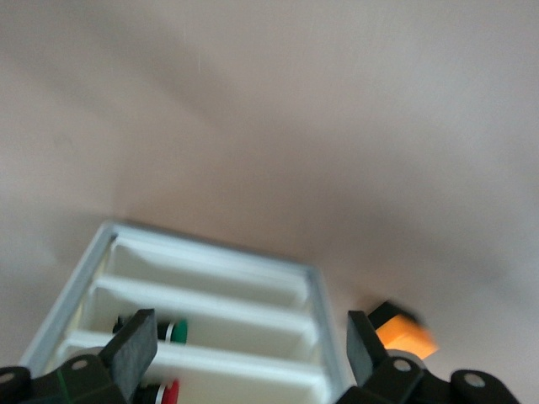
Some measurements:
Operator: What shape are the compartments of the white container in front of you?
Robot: They are long, narrow and roughly rectangular.
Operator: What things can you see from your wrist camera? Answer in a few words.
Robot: Divided tray, green-tipped and red-tipped objects, orange-and-black block, gripper fingers
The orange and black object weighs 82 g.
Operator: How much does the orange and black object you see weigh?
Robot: 82 g
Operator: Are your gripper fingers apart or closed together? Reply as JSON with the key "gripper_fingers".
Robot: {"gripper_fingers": "apart"}
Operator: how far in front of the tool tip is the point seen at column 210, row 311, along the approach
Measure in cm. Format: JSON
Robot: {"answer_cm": 20.1}
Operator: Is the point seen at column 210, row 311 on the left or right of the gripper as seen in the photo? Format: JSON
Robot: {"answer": "left"}
